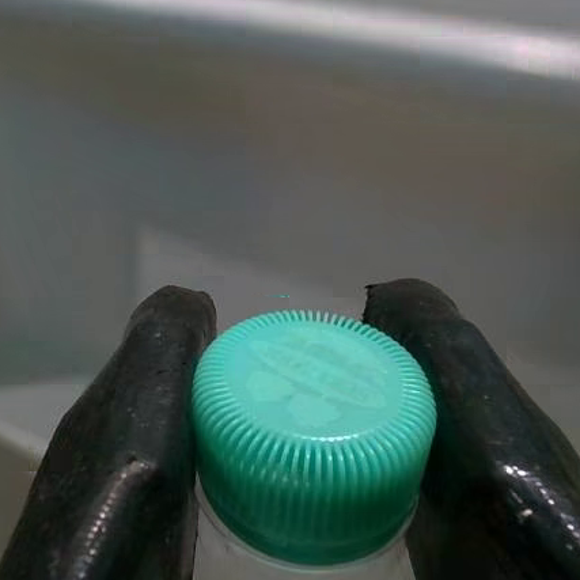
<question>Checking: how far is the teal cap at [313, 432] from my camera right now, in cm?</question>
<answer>It's 6.0 centimetres away.</answer>
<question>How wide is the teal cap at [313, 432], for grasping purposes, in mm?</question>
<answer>My estimate is 27 millimetres.</answer>
